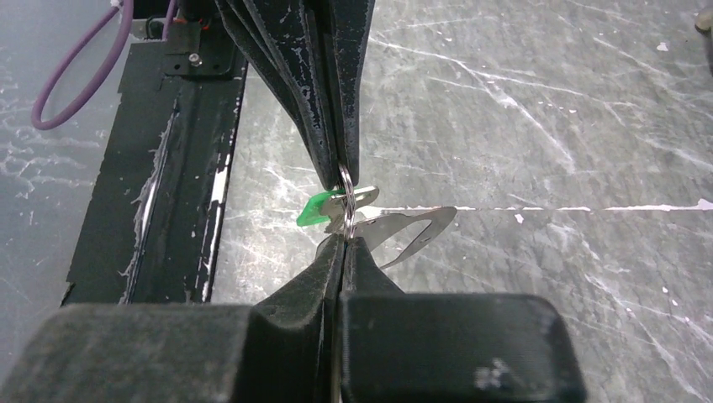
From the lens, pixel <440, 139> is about 13.4 inches away.
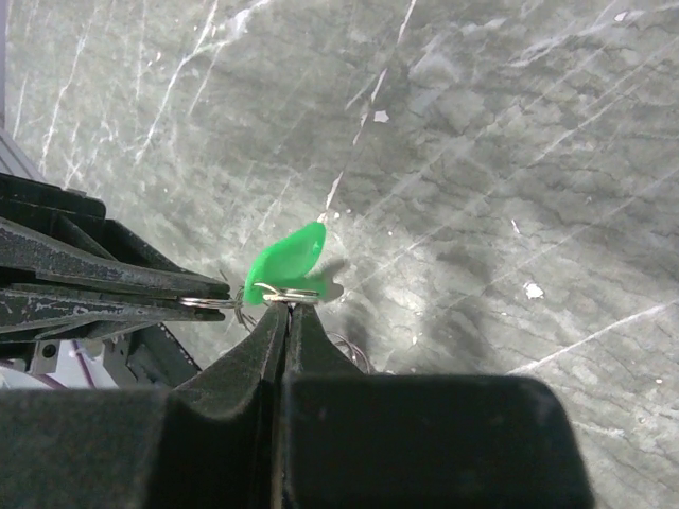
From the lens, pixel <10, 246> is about 5.2 inches away.
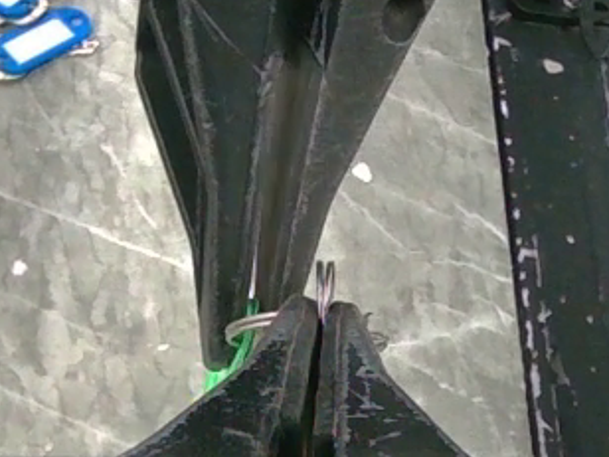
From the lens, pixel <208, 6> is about 5.7 inches away.
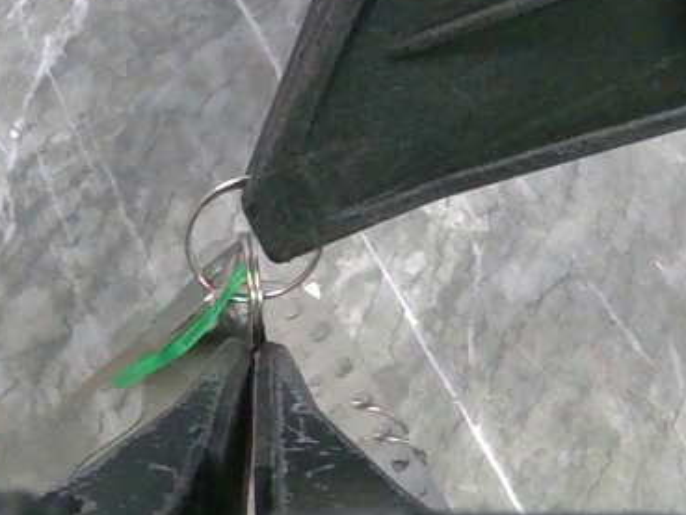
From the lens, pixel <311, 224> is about 4.9 inches away.
